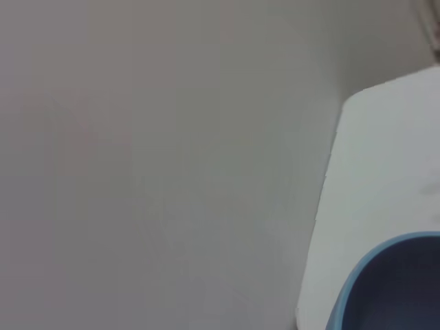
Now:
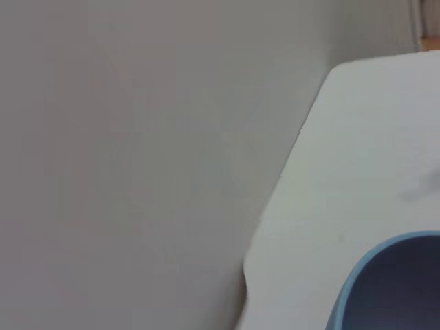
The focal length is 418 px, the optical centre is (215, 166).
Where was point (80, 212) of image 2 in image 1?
[126, 318]
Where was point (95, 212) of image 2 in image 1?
[140, 314]
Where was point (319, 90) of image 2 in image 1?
[337, 126]
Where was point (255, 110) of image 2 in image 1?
[276, 167]
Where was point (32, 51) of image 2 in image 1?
[58, 186]
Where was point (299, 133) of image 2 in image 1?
[326, 174]
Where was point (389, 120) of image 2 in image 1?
[413, 146]
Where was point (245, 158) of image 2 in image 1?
[276, 216]
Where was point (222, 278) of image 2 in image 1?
out of view
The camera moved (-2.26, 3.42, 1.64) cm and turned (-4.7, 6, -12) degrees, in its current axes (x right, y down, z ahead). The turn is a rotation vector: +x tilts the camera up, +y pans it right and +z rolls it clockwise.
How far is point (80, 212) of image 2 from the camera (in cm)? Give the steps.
In image 1: (126, 318)
Lens distortion: small
With the camera's turn undone = (126, 318) rotated by (4.7, -6, 12) degrees = (55, 258)
Disparity in y = 258 - 212 = 46 px
Pixels from centre = 258 - 166 = 92 px
Depth = (focal length × move down - pixels from centre × move ahead) / disparity = (418 × 3.42 - 92 × 1.64) / 46 = (1429.56 - 150.88) / 46 = 1278.68 / 46 = 27.8 cm
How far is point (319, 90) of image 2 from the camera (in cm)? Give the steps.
In image 1: (337, 126)
Lens distortion: small
With the camera's turn undone = (337, 126) rotated by (4.7, -6, 12) degrees = (301, 114)
Disparity in y = 114 - 90 = 24 px
Pixels from centre = 114 - 166 = -52 px
Depth = (focal length × move down - pixels from centre × move ahead) / disparity = (418 × 3.42 - (-52) × 1.64) / 24 = (1429.56 - (-85.28)) / 24 = 1514.84 / 24 = 63.1 cm
